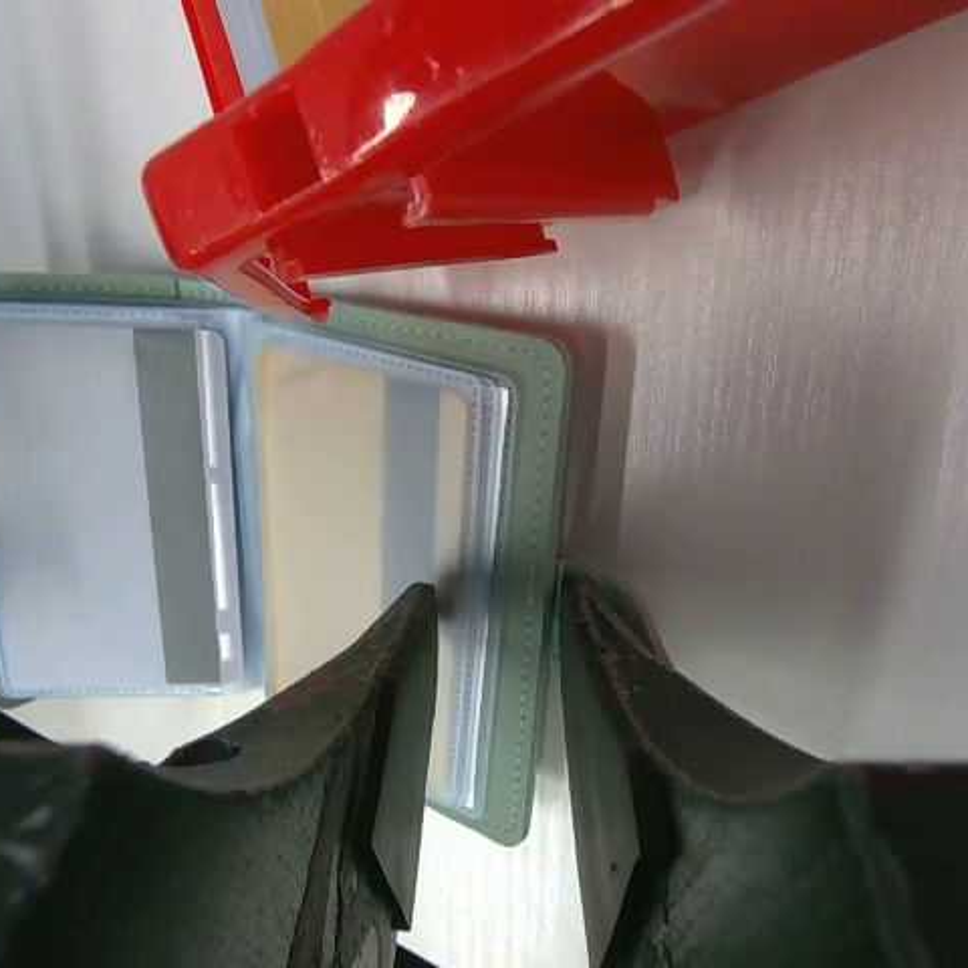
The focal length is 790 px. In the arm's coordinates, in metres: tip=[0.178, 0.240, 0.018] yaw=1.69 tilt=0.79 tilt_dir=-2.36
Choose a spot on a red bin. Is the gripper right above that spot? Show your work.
Red bin: pixel (480, 122)
Where the gripper would land: (500, 597)
Gap right in the image ~ 0.041 m (measured in the arm's xy plane; from this camera angle, the point appears left of the landing spot)
Gap up in the image ~ 0.070 m
Image right, in the arm's axes = (cos(yaw), sin(yaw)) = (cos(1.69), sin(1.69)) = (-0.119, 0.993)
Image up, in the arm's axes = (-sin(yaw), cos(yaw)) = (-0.993, -0.119)
Move = gap right * image right + gap up * image up = 0.041 * (-0.119, 0.993) + 0.070 * (-0.993, -0.119) = (-0.074, 0.032) m
Goal = tip + move = (0.178, 0.240) + (-0.074, 0.032) = (0.104, 0.272) m
Length of the move = sqrt((-0.074)**2 + 0.032**2) = 0.081 m
Lined up (within 0.02 m)? 0.081 >= 0.02, so no
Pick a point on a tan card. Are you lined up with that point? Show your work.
Tan card: pixel (323, 545)
Where the gripper would land: (500, 597)
Gap right in the image ~ -0.043 m
Gap up in the image ~ 0.003 m
Image right, in the arm's axes = (cos(yaw), sin(yaw)) = (cos(1.69), sin(1.69)) = (-0.119, 0.993)
Image up, in the arm's axes = (-sin(yaw), cos(yaw)) = (-0.993, -0.119)
Move = gap right * image right + gap up * image up = -0.043 * (-0.119, 0.993) + 0.003 * (-0.993, -0.119) = (0.002, -0.043) m
Goal = tip + move = (0.178, 0.240) + (0.002, -0.043) = (0.180, 0.197) m
Length of the move = sqrt(0.002**2 + (-0.043)**2) = 0.043 m
Lined up (within 0.02 m)? 0.043 >= 0.02, so no
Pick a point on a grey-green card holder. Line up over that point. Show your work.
Grey-green card holder: pixel (238, 523)
Where the gripper would land: (500, 597)
Gap right in the image ~ -0.071 m
Gap up in the image ~ 0.002 m
Image right, in the arm's axes = (cos(yaw), sin(yaw)) = (cos(1.69), sin(1.69)) = (-0.119, 0.993)
Image up, in the arm's axes = (-sin(yaw), cos(yaw)) = (-0.993, -0.119)
Move = gap right * image right + gap up * image up = -0.071 * (-0.119, 0.993) + 0.002 * (-0.993, -0.119) = (0.006, -0.071) m
Goal = tip + move = (0.178, 0.240) + (0.006, -0.071) = (0.184, 0.169) m
Length of the move = sqrt(0.006**2 + (-0.071)**2) = 0.071 m
Lined up before the move (within 0.02 m)? 0.071 >= 0.02, so no
